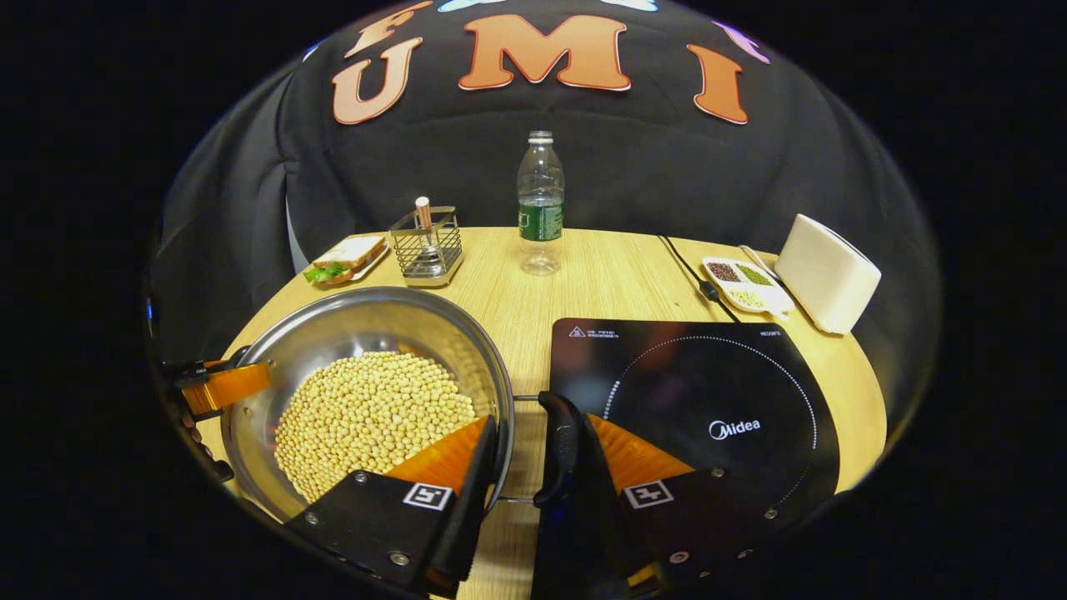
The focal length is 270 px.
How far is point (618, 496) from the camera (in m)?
0.062
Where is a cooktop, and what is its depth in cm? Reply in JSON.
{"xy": [692, 408], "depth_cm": 15.6}
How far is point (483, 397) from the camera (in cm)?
18.1
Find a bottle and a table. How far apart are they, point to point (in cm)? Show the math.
Bottle: pixel (540, 204), depth ≈ 32.7 cm
Table: pixel (600, 275), depth ≈ 40.6 cm
Gap in the image plane ≈ 13.5 cm
Depth gap = 40.6 - 32.7 = 7.9 cm
Distance = sqrt(gap in the image plane^2 + depth gap^2) = sqrt(13.5^2 + 7.9^2) = 15.6 cm
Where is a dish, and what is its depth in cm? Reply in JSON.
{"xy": [744, 283], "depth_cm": 35.0}
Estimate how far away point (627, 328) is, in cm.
23.3
